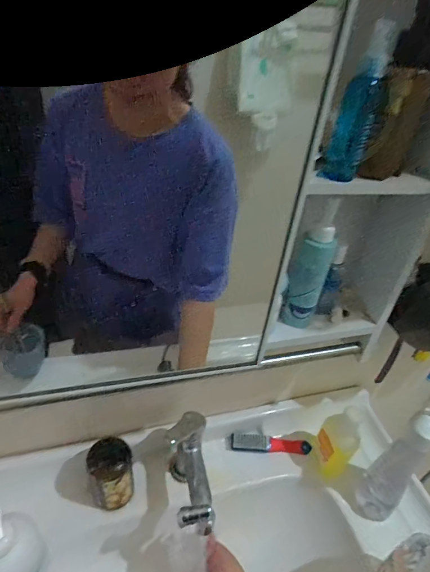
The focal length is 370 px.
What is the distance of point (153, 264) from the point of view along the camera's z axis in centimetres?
81.3

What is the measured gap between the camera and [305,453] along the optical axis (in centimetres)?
69.6

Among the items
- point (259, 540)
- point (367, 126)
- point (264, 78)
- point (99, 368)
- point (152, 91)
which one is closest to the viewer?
point (367, 126)

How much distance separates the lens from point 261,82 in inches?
54.29

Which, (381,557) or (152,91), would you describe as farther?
(152,91)

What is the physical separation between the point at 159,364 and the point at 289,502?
1.132ft

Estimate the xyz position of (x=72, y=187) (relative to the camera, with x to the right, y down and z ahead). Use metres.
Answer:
(-0.309, -0.215, 0.797)

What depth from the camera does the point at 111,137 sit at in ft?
2.487

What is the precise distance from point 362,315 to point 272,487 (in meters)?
0.363

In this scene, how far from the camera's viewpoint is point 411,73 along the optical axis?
339 mm

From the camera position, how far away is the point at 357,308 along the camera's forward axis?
0.544m

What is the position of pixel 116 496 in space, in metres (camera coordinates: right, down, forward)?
(-0.148, 0.316, 0.547)

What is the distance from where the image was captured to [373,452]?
72.2 cm

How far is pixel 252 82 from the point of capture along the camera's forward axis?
1398mm

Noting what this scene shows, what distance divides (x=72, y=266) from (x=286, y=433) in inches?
23.22

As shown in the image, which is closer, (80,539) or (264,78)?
(80,539)

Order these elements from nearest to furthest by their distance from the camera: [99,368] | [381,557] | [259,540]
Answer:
1. [381,557]
2. [259,540]
3. [99,368]

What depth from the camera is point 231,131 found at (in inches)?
60.13

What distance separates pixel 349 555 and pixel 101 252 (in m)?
0.742

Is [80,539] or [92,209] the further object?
[92,209]

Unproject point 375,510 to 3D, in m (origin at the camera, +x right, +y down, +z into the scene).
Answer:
(0.268, 0.375, 0.610)

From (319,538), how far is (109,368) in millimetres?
492

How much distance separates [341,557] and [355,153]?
622mm
